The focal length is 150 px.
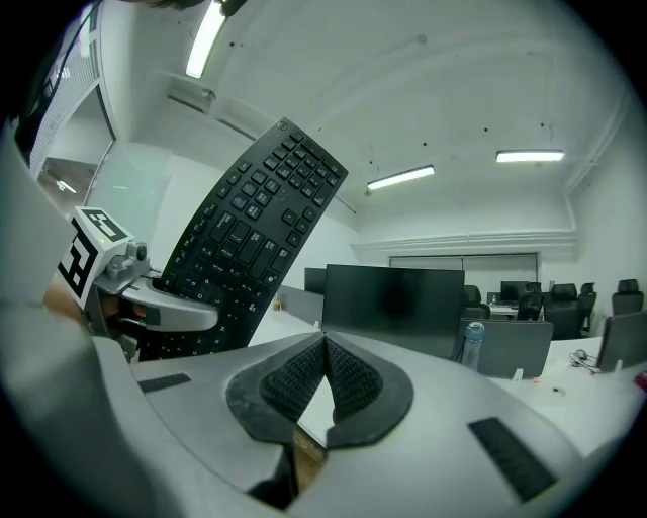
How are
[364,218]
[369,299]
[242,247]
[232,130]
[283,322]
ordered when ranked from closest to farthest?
[242,247]
[369,299]
[283,322]
[232,130]
[364,218]

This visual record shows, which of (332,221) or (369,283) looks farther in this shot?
(332,221)

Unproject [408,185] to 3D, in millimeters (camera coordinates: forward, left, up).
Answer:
(3141, -1963, 1690)

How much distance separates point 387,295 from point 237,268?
597 mm

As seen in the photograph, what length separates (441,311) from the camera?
1.608ft

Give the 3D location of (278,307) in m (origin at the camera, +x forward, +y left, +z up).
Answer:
(1.482, 0.481, -0.508)

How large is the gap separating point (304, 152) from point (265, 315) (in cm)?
135.7

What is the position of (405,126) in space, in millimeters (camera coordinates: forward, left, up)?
(1820, -1279, 2078)

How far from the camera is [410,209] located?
3.322m

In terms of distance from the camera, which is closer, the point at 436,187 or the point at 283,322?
the point at 283,322

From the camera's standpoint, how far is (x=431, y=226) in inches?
116.60

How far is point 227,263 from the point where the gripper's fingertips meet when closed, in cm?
11.7

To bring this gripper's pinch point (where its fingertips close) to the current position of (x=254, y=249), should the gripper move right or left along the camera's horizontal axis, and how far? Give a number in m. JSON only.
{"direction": "left", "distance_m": 0.073}

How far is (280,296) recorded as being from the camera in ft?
5.096

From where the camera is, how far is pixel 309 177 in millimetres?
189

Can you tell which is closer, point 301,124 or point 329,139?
point 301,124

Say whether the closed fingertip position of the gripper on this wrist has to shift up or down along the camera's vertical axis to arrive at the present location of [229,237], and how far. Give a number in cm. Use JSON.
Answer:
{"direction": "up", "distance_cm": 7.5}

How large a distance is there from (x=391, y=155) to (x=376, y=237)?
206.7cm

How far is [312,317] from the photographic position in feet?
3.794

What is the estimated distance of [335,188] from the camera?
8.16 inches

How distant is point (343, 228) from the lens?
13.201 feet

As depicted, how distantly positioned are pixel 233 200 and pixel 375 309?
0.643m

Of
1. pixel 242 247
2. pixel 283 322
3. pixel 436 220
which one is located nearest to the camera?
pixel 242 247

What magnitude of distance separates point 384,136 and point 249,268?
3.058 m

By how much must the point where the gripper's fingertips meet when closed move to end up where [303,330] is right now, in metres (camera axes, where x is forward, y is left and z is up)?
(0.918, 0.148, -0.469)

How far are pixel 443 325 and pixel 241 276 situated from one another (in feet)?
2.239

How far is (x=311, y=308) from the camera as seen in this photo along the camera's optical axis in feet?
3.867
